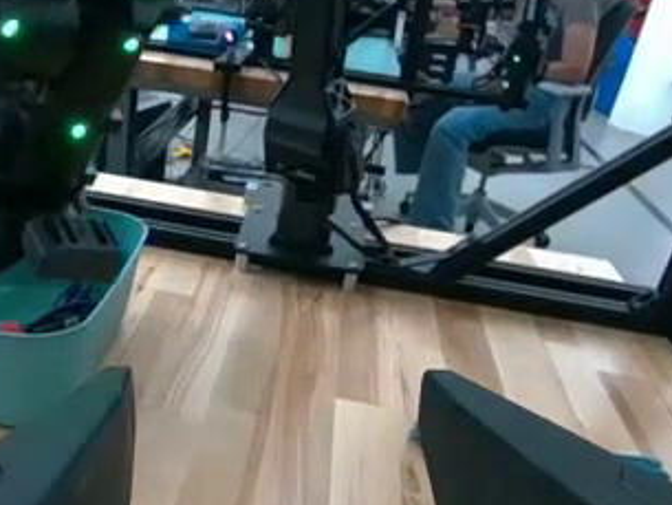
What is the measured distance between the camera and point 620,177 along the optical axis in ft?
2.145

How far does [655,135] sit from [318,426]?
390mm

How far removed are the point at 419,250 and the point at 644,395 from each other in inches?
9.67

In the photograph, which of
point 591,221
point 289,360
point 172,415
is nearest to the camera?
point 172,415

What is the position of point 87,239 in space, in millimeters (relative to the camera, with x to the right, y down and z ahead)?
(-160, -9, 441)

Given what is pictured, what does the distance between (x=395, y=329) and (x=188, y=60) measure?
117.9 centimetres

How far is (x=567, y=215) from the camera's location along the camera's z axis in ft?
2.199

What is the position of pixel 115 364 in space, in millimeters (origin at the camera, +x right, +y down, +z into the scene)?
(-161, 82, 501)

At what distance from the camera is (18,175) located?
1.281 feet

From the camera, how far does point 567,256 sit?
0.823 meters

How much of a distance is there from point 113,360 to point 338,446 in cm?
17.5

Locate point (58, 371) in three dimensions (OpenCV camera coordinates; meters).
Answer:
(-0.169, 0.072, 0.412)

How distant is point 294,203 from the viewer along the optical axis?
69.0cm

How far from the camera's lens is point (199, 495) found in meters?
0.404

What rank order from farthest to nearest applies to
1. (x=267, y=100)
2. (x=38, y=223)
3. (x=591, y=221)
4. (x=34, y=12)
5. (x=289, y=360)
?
(x=591, y=221), (x=267, y=100), (x=289, y=360), (x=38, y=223), (x=34, y=12)

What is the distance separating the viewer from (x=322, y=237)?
70.0 cm

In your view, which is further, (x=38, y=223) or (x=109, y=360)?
(x=109, y=360)

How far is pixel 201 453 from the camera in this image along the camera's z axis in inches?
17.22

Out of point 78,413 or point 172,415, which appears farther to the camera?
point 172,415

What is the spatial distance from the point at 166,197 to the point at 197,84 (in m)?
0.892

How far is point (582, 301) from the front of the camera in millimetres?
711

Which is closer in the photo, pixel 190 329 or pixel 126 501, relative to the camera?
pixel 126 501

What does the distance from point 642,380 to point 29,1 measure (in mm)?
546
